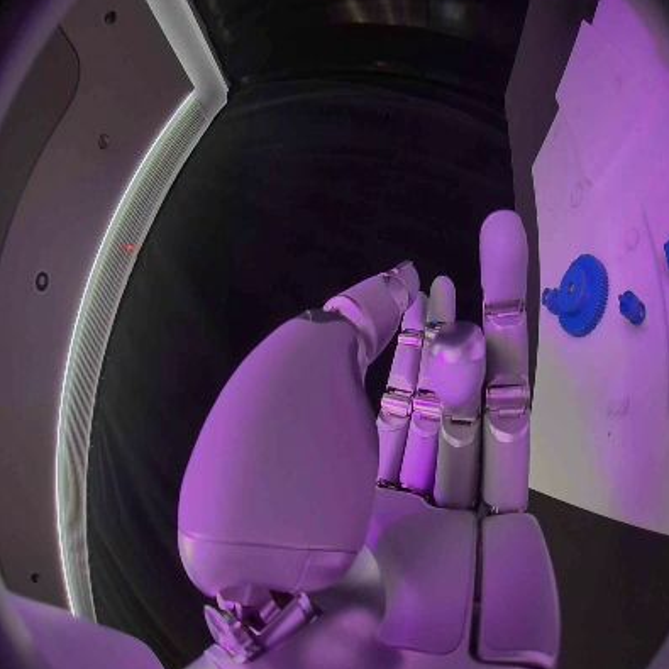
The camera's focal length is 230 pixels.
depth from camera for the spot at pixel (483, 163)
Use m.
It's 0.569 m away.
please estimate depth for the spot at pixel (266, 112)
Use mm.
The depth is 1011 mm.
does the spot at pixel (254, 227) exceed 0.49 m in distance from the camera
Yes
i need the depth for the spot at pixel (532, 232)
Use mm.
238 mm.
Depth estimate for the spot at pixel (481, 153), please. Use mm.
I'd say 580 mm.
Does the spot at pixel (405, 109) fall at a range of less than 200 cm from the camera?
Yes
